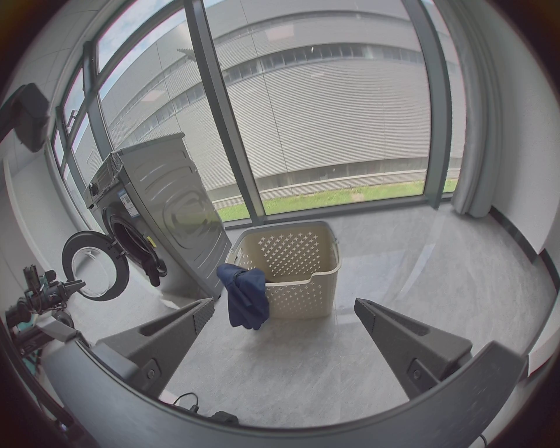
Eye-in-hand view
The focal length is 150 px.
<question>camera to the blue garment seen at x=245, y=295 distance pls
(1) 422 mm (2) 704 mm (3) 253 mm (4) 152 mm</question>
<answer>1</answer>
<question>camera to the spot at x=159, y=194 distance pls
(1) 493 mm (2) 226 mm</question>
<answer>1</answer>
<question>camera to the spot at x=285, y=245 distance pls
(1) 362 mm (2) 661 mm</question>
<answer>2</answer>
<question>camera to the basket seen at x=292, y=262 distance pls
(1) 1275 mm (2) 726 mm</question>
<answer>2</answer>
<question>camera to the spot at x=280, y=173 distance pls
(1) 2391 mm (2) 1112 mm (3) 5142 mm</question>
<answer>2</answer>
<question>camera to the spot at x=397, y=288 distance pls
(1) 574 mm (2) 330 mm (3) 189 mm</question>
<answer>1</answer>
